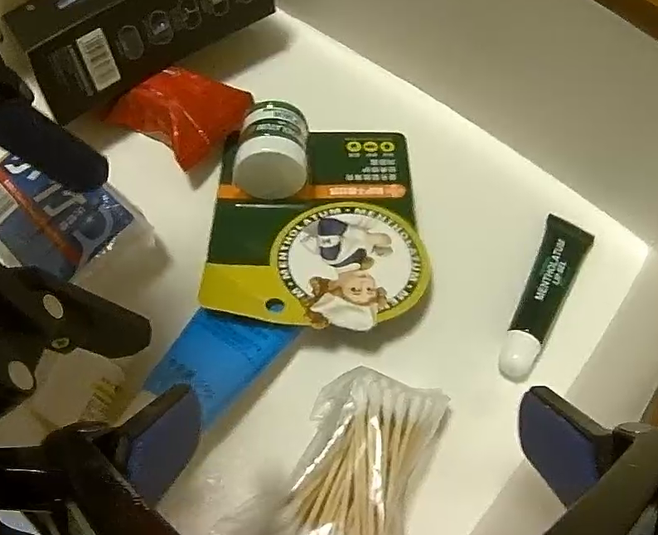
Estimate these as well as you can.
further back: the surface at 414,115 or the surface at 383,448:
the surface at 414,115
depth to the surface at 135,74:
0.272 m
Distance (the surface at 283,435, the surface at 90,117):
0.184 m
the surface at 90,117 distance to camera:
0.292 m
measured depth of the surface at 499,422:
0.236 m
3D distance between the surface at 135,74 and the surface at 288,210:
0.100 m
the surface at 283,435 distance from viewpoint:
0.228 m
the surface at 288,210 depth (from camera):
0.263 m
